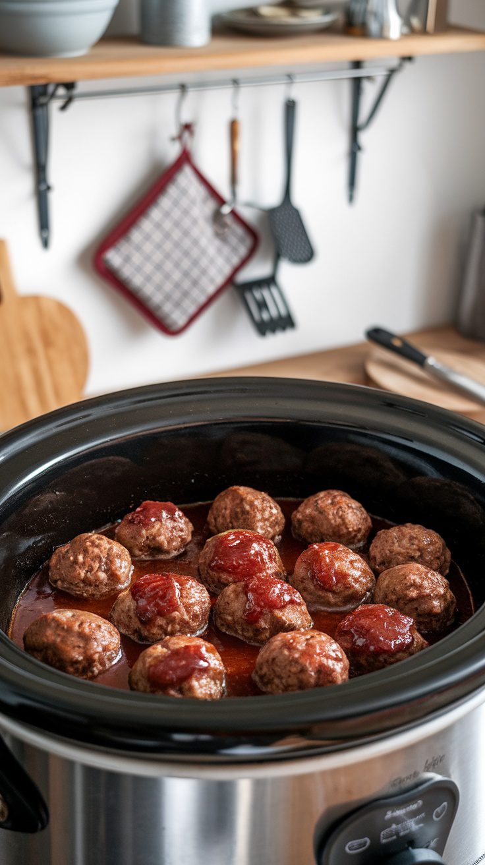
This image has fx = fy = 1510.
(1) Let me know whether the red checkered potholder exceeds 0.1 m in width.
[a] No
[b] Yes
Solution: b
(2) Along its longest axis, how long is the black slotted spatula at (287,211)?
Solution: 0.3 m
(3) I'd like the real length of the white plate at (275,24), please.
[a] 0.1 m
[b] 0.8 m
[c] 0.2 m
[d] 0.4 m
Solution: c
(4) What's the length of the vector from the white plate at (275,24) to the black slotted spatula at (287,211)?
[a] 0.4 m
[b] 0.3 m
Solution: a
